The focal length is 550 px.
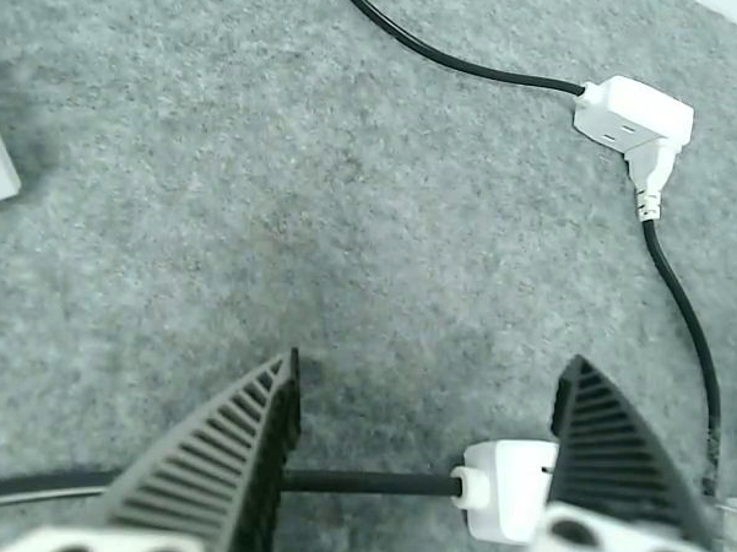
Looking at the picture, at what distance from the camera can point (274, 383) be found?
10.7 centimetres

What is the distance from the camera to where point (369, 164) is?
8.33 inches

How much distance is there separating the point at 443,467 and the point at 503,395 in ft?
0.12

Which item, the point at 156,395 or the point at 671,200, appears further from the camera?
the point at 671,200

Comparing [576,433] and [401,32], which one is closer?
[576,433]

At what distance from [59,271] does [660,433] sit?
226mm

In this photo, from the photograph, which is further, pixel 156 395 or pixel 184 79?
pixel 184 79

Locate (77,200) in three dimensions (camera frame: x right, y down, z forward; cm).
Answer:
(-8.4, -2.2, 15.8)

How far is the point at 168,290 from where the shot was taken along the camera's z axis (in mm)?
160

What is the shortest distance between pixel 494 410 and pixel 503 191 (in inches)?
3.76

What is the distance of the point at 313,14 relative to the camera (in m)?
0.23

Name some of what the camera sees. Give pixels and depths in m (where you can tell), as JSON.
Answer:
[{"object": "white outlet socket", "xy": [508, 504], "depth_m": 0.163}, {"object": "black cable", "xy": [359, 480]}]

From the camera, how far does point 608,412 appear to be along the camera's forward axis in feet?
0.32

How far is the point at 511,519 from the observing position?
0.16 metres

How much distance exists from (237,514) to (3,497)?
0.08 meters

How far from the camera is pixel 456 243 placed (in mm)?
217

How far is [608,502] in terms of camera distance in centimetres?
8.0

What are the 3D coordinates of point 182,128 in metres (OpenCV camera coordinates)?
(-0.062, -0.049, 0.181)
